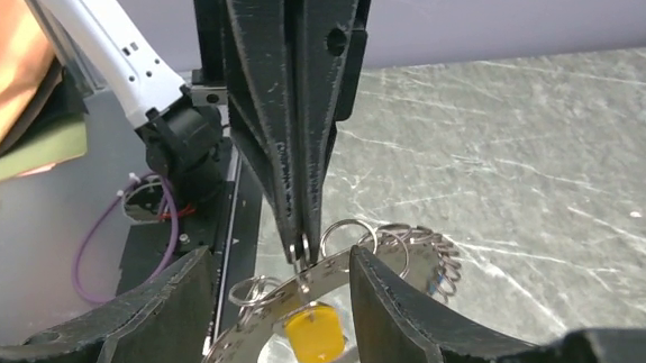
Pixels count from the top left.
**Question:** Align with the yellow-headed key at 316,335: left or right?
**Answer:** right

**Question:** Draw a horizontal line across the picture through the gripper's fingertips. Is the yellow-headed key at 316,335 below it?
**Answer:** yes

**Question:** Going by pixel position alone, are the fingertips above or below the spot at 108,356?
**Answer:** above

